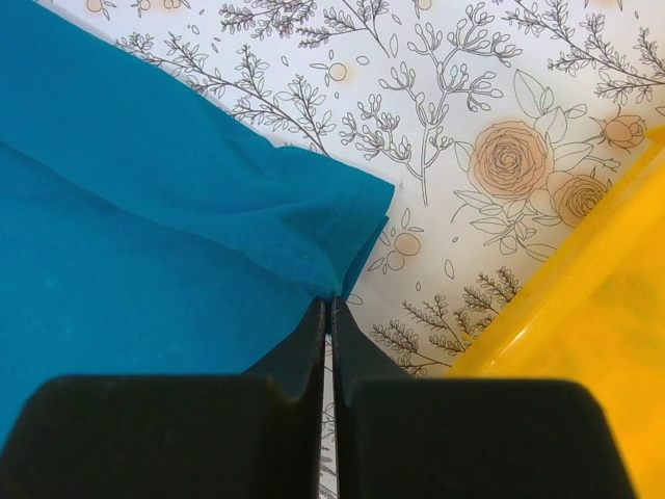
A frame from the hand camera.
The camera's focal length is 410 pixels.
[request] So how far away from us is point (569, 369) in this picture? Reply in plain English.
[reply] In this image, the depth of point (569, 369) is roughly 20 centimetres.
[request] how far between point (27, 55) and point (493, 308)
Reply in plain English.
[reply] Point (27, 55) and point (493, 308) sit about 27 centimetres from each other.
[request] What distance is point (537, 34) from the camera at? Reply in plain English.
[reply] From where the picture was taken, point (537, 34) is about 20 centimetres away.
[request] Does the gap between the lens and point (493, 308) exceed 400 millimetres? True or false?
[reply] false
